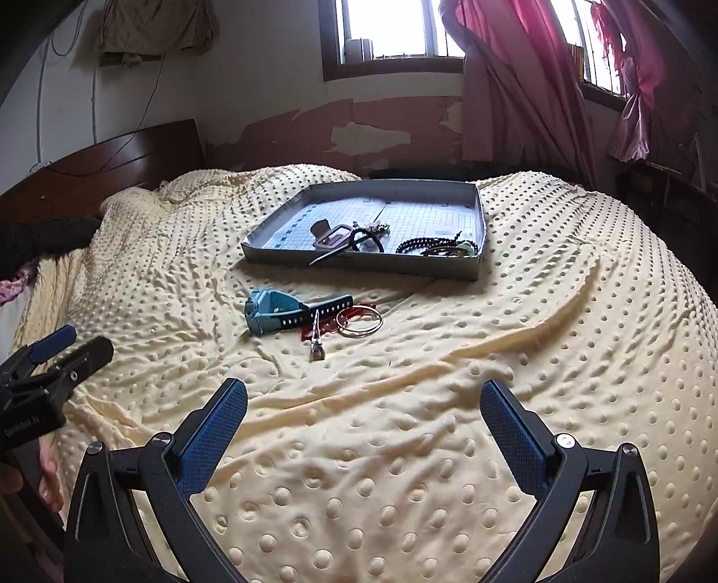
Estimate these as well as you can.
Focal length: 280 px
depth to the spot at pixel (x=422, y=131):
40.4 inches.
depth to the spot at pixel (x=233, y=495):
4.8 inches.
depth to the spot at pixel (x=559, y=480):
1.8 inches.
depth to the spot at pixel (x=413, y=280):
12.4 inches.
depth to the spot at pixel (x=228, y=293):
13.7 inches.
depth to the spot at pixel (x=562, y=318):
8.3 inches.
